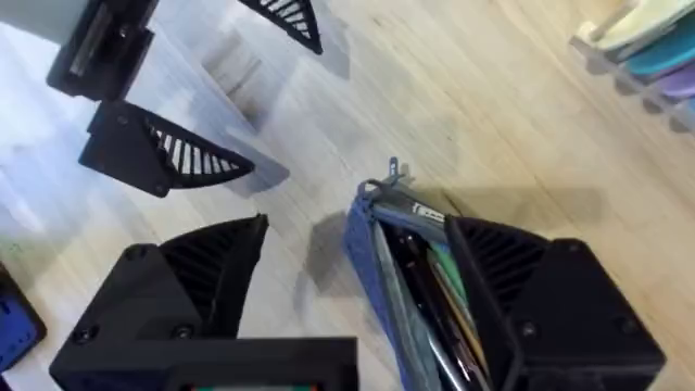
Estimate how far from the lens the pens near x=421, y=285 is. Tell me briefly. 306 mm.
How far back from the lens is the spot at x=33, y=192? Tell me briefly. Roughly 400 mm from the viewpoint.
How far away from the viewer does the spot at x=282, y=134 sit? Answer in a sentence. The camera is 362 mm from the spot at x=282, y=134.
